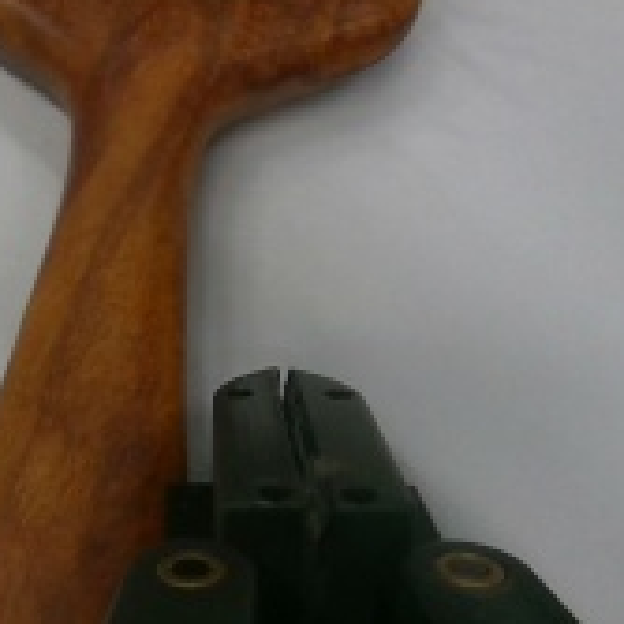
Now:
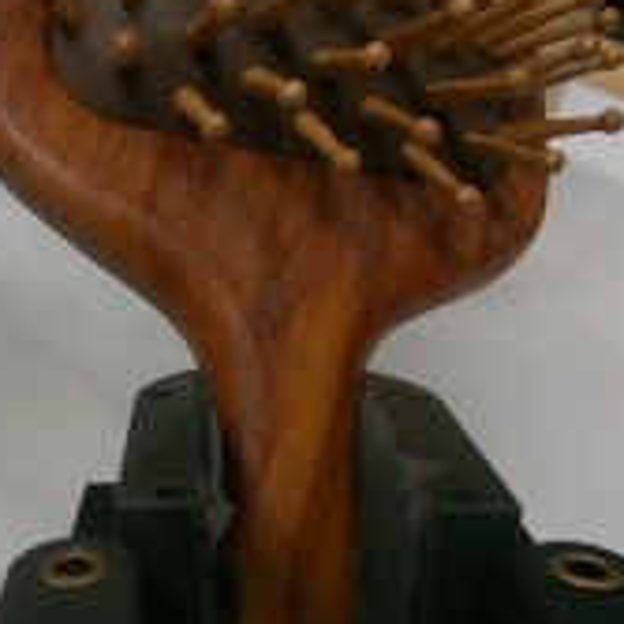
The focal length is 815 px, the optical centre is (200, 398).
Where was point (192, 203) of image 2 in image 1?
moved
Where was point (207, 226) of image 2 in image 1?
moved
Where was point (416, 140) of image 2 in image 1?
moved
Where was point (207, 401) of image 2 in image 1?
on the gripper
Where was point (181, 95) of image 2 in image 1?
moved
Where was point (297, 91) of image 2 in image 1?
moved
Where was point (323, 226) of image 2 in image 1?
moved
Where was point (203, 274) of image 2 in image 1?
moved
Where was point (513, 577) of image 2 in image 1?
on the gripper
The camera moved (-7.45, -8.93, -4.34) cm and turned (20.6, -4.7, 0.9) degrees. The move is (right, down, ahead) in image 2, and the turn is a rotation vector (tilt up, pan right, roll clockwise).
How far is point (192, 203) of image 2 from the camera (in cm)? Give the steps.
In image 1: it moved, so can't triangulate
Depth by eye ≈ 8.1 cm
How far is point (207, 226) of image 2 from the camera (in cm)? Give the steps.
In image 1: it moved, so can't triangulate
Depth by eye ≈ 8.1 cm
